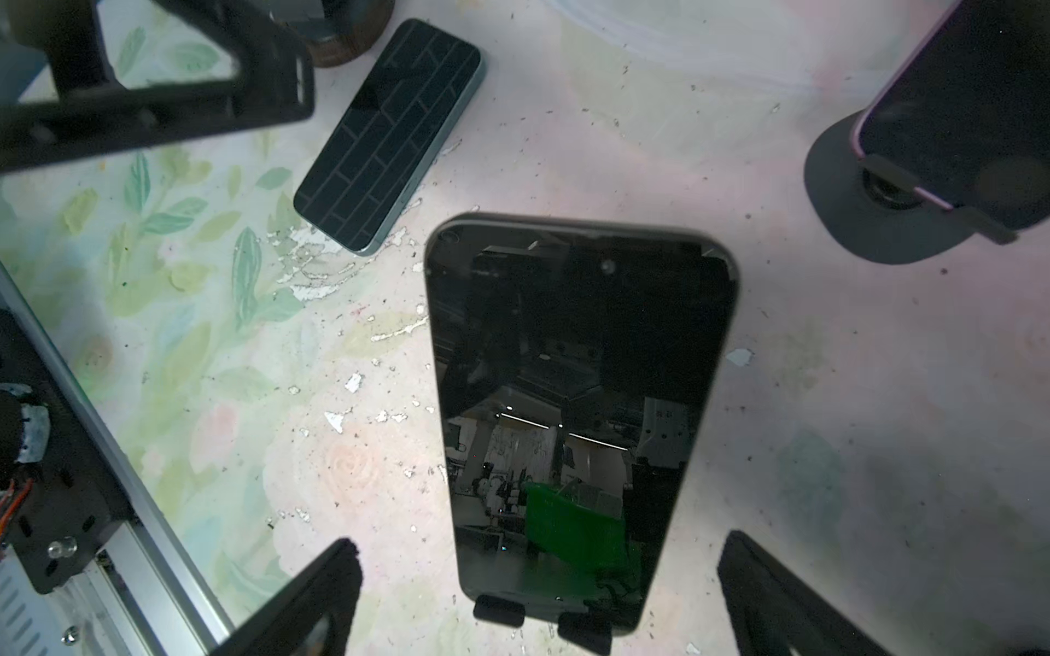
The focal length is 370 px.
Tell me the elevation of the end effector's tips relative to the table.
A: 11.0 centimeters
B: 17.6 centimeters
A: 11.0 centimeters
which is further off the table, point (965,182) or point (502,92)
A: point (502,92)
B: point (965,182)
B: point (965,182)
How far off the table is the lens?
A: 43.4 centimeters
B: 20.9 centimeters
B: 20.9 centimeters
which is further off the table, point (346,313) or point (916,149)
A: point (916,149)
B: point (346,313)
A: point (916,149)
